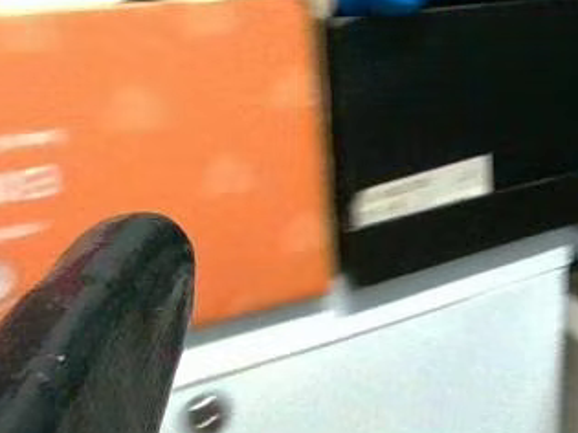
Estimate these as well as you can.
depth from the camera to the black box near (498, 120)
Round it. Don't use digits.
thirty-four centimetres
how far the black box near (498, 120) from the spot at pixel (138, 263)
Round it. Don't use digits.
twenty-nine centimetres
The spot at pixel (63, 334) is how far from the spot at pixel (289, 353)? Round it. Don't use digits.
thirty-one centimetres
